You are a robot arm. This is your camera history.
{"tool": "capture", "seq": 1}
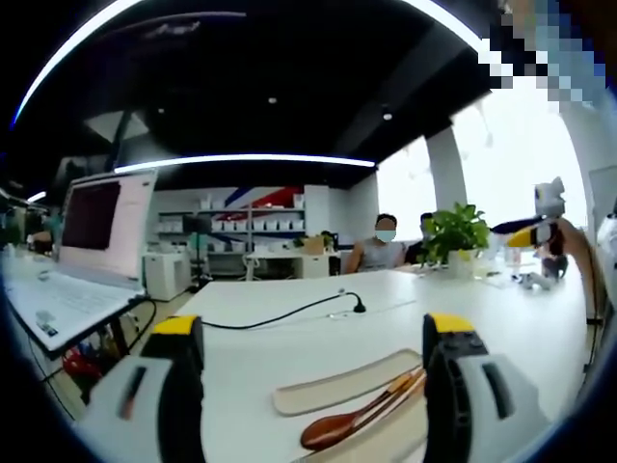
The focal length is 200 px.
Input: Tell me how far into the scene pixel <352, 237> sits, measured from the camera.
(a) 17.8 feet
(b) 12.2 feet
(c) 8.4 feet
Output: (a)
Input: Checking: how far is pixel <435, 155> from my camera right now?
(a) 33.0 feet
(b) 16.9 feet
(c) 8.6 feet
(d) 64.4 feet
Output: (c)
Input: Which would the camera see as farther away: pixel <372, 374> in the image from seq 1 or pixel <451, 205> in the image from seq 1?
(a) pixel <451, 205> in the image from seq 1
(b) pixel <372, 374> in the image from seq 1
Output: (a)
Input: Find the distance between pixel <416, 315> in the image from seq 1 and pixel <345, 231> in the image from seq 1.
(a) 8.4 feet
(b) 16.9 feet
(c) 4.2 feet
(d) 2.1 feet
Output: (b)
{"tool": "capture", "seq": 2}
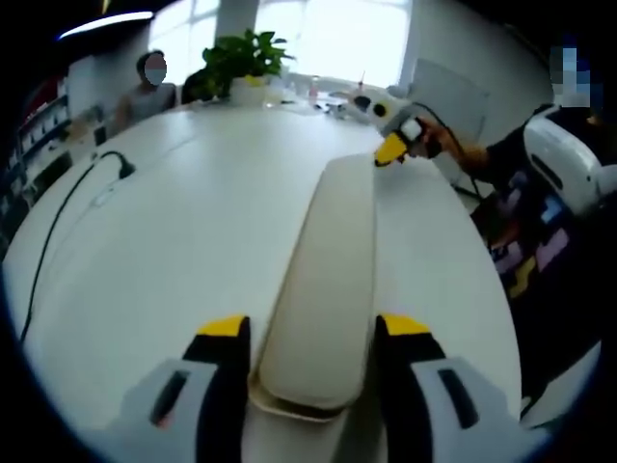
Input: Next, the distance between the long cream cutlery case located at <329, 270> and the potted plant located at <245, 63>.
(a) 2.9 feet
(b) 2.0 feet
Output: (a)
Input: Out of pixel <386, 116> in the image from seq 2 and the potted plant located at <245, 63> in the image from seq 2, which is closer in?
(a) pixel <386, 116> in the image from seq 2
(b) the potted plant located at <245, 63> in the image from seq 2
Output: (a)
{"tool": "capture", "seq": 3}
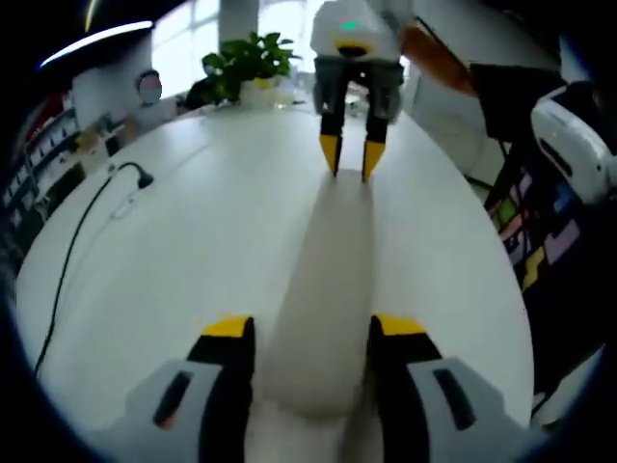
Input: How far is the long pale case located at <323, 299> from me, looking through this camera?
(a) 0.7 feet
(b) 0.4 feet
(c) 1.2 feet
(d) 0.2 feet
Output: (b)
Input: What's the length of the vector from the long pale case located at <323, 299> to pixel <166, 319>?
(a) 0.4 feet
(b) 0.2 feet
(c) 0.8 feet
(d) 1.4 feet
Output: (a)
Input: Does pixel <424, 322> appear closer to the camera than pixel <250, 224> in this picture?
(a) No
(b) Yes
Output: (b)
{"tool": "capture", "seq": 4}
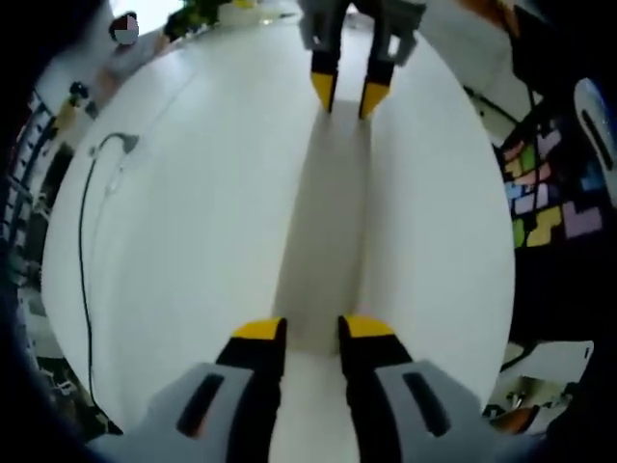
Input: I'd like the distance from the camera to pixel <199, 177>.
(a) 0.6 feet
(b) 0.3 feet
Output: (a)
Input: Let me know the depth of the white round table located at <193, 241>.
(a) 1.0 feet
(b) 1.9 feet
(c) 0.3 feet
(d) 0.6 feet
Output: (d)
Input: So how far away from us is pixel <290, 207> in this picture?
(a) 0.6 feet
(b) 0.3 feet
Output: (a)
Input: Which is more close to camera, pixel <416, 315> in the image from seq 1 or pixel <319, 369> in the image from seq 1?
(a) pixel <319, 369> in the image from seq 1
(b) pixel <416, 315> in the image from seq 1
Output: (a)
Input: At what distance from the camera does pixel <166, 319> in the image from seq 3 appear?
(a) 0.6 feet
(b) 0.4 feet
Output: (b)
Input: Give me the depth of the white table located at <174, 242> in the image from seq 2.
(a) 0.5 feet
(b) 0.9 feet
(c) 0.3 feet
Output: (a)
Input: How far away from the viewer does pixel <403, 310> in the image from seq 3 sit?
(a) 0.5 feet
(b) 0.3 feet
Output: (a)
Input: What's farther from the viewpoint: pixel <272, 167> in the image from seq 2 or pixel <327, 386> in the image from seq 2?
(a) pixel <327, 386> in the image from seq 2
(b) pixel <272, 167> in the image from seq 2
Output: (b)
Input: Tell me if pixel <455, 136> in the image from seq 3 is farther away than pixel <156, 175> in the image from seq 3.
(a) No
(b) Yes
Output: (b)
